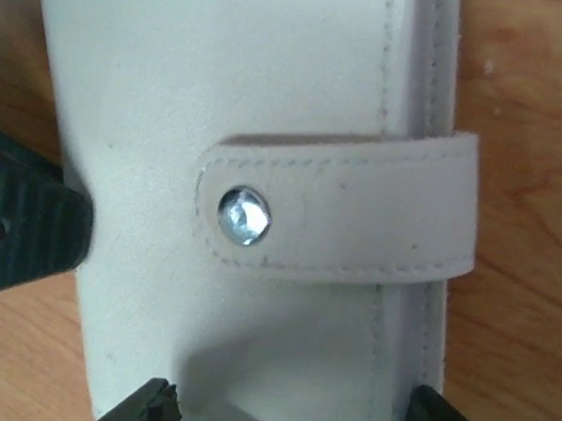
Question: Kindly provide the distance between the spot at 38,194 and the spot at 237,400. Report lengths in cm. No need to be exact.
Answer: 5

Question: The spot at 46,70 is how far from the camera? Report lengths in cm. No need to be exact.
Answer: 12

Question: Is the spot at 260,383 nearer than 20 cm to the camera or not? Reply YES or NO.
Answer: YES.

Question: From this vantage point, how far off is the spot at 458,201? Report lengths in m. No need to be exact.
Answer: 0.07

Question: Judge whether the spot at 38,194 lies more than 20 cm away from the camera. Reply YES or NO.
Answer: NO.

